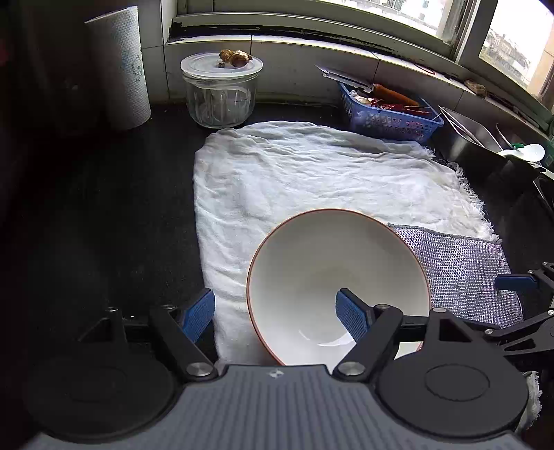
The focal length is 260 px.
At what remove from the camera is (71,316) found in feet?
0.53

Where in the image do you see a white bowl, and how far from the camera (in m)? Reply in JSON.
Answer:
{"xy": [332, 263], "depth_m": 0.178}

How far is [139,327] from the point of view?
8.2 cm

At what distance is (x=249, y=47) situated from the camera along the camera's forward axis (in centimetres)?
30.5

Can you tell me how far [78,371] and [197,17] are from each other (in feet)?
1.48

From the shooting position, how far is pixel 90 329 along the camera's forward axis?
72 millimetres

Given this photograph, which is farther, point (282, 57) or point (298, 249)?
point (282, 57)

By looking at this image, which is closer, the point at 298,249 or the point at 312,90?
the point at 298,249

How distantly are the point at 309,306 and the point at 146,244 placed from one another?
149 millimetres

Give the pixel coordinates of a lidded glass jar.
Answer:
[222,92]

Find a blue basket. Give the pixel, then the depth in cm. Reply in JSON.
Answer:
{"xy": [388, 116], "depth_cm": 30.3}

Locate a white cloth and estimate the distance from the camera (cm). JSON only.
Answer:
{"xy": [294, 173], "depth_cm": 27.7}

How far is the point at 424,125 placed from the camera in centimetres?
31.4

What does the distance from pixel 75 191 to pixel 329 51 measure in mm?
393

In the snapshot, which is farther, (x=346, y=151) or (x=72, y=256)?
(x=346, y=151)

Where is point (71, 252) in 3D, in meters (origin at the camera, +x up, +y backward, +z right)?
(-0.022, -0.194, -0.197)

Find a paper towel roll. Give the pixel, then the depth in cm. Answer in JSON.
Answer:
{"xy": [119, 69], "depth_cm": 23.6}

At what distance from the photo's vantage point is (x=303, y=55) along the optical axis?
319mm

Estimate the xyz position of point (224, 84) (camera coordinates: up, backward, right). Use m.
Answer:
(0.166, -0.259, -0.056)

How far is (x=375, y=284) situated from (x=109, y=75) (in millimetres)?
373

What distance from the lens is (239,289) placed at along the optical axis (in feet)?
0.64

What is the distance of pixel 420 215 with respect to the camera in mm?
263
